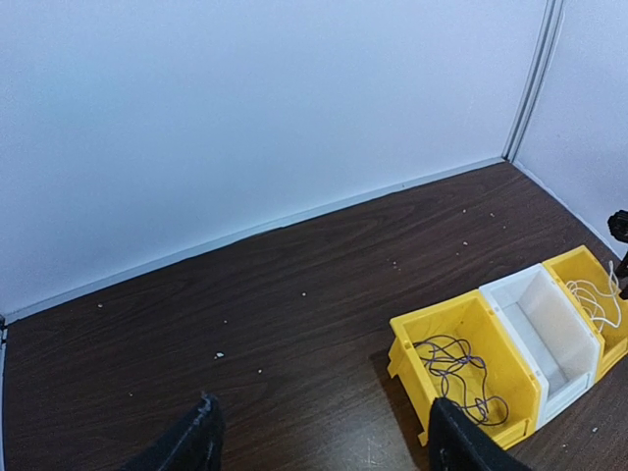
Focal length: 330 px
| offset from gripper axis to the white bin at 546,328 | 305 mm to the right and 172 mm down |
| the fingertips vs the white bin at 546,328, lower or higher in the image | lower |
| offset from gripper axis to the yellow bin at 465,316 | 169 mm to the right and 143 mm down |
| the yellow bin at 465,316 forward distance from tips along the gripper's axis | 239 mm |
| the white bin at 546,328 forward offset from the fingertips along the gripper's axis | 235 mm |
